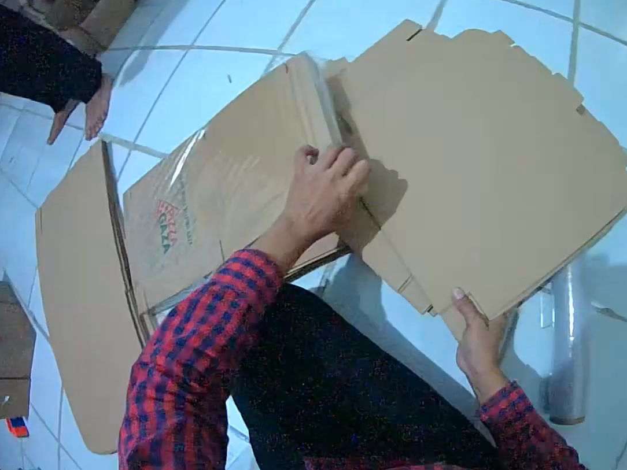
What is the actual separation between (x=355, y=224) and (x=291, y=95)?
0.22 m

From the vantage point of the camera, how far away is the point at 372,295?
1.859 ft

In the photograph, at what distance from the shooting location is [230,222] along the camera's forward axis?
1.808 ft

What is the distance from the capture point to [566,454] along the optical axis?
278 mm

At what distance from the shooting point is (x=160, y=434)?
21.0 cm

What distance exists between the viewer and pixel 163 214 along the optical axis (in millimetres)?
655

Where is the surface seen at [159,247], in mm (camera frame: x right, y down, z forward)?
(-301, 23, 646)

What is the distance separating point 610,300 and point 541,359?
6.14 inches

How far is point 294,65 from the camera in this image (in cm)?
53.1

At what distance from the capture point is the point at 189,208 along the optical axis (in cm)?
61.3

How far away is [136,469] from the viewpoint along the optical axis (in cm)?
18.4

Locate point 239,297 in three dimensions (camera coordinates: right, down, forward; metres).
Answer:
(-0.072, 0.059, 0.334)

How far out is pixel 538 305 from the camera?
0.49 m

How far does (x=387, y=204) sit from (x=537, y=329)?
0.32m

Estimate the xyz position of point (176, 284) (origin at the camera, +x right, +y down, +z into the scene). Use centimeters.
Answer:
(-24.7, 8.5, 60.3)
